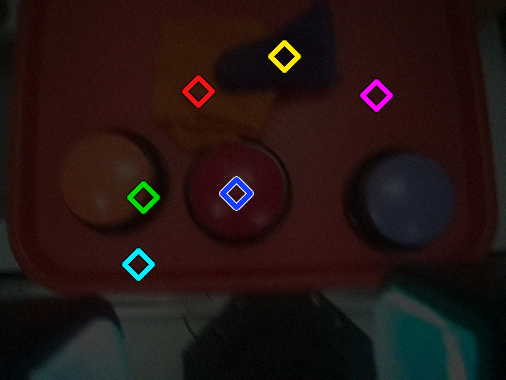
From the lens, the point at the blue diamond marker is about 28 cm away.
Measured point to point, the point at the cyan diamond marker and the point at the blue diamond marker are 11 cm apart.
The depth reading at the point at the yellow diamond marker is 28 cm.
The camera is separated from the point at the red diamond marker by 29 cm.
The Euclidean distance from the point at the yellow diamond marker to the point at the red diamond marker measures 8 cm.
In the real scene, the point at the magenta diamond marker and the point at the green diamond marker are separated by 23 cm, point to point.
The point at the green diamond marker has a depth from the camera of 28 cm.
